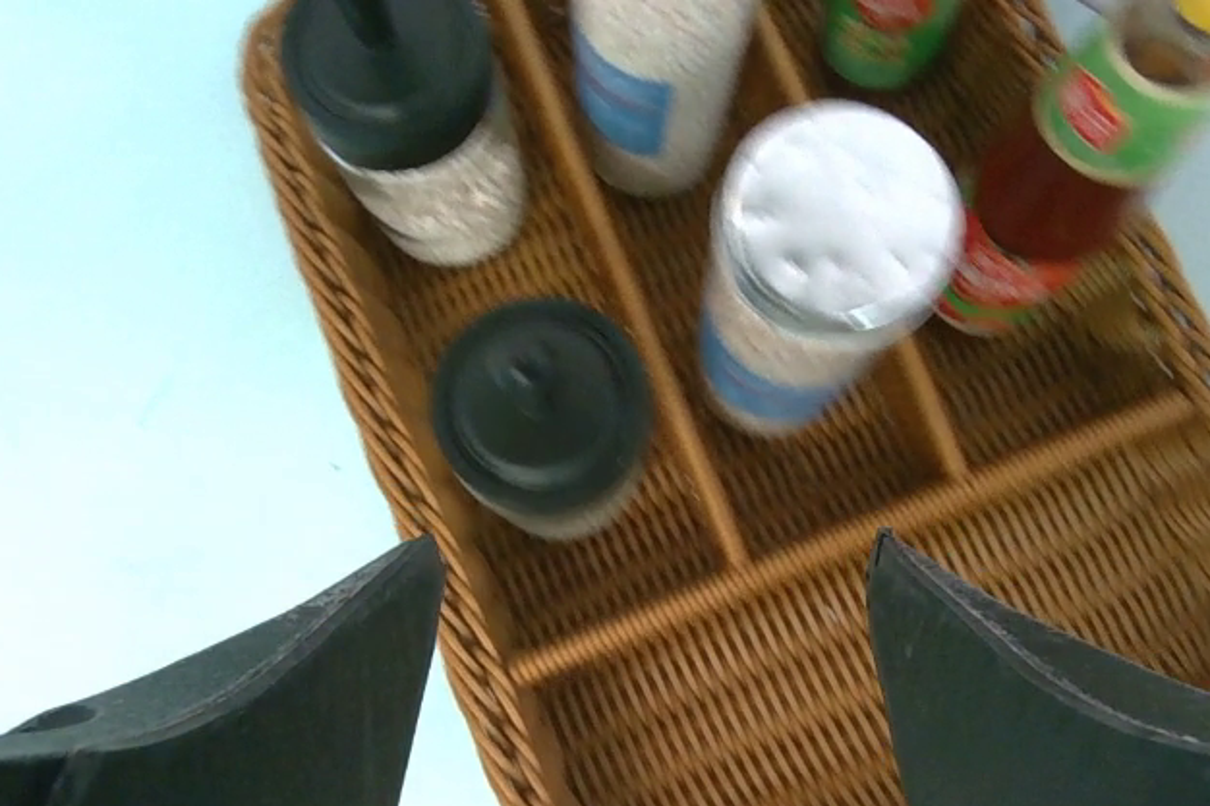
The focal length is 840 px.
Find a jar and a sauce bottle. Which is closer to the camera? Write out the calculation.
Jar: at (542, 406), depth ≈ 23.2 cm
Sauce bottle: at (1127, 97), depth ≈ 20.4 cm
Compare the depths: 20.4 < 23.2
Answer: sauce bottle
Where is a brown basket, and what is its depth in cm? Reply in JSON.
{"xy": [1054, 453], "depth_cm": 29.1}
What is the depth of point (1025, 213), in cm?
25.4
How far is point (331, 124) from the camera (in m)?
0.25
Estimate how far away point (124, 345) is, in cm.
35.5
